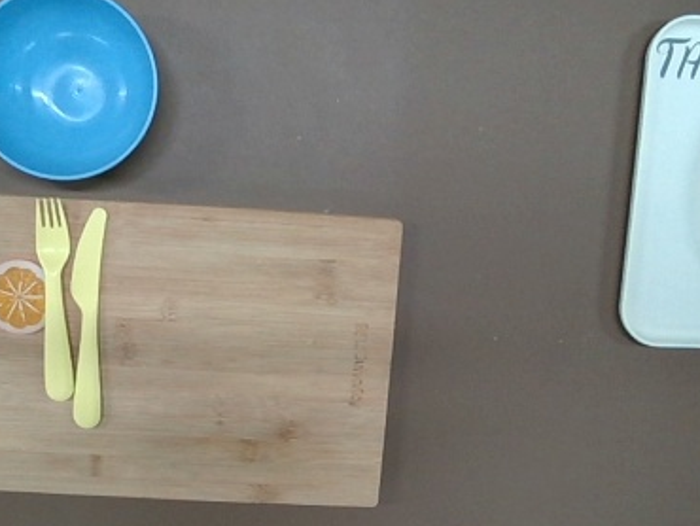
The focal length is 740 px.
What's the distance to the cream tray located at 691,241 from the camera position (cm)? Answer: 63.7
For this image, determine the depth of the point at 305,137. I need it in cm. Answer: 58.1
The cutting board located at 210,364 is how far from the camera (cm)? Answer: 57.5
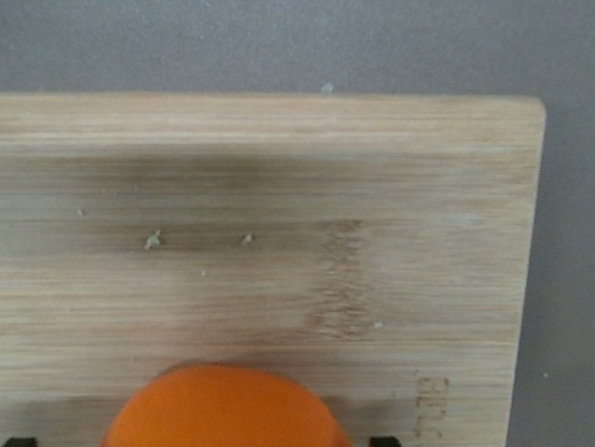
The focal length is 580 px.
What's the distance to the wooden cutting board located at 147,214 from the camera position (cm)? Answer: 15.8
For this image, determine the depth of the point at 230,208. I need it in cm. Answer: 16.1
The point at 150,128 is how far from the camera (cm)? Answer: 15.3
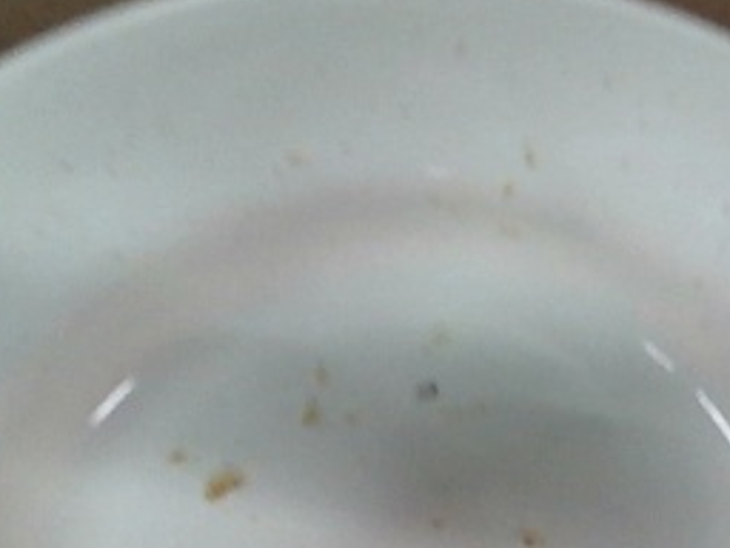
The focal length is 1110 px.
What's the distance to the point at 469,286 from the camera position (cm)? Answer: 18.5
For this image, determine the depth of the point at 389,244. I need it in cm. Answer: 18.2
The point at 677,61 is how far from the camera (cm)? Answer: 15.2
